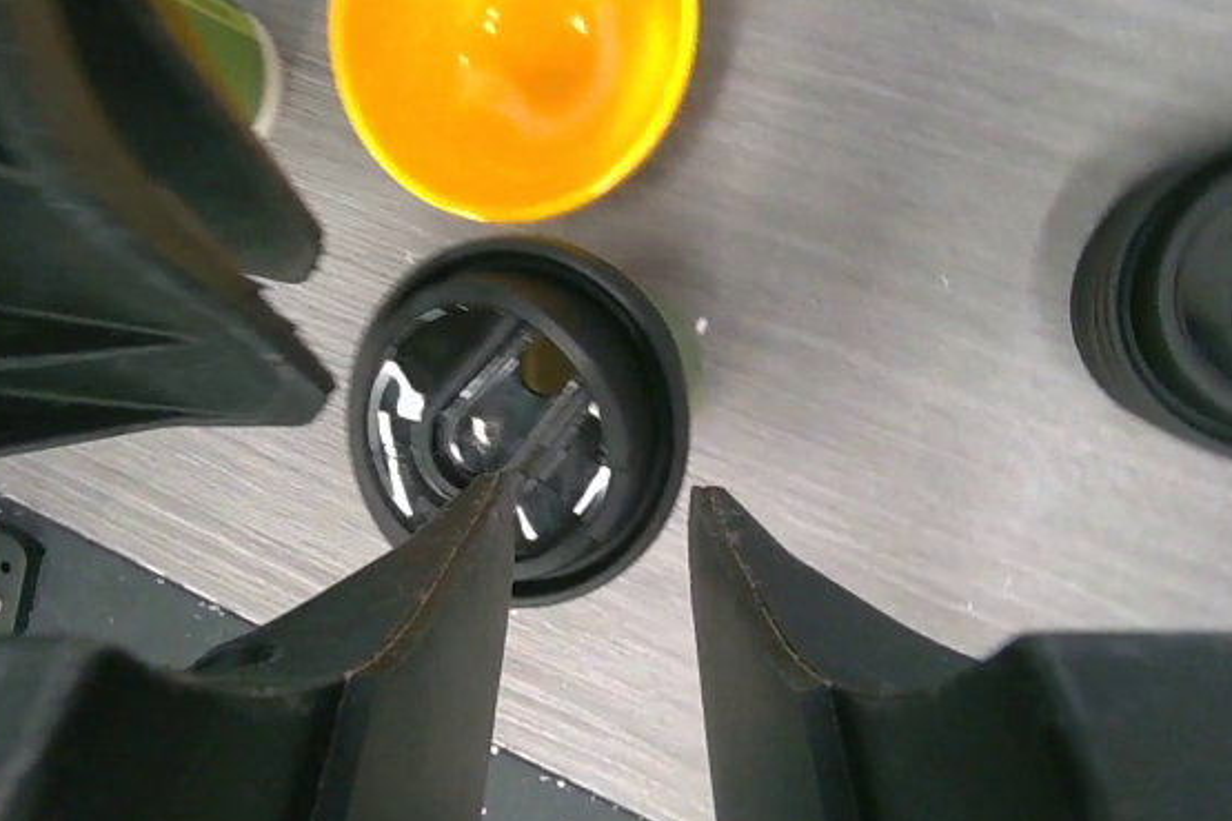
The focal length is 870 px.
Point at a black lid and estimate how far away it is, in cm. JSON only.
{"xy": [1199, 271], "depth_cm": 22.4}
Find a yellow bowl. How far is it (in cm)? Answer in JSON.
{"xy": [513, 12], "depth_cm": 28.3}
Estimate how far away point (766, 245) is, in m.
0.30
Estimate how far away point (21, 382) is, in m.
0.14
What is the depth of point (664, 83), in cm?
24.4
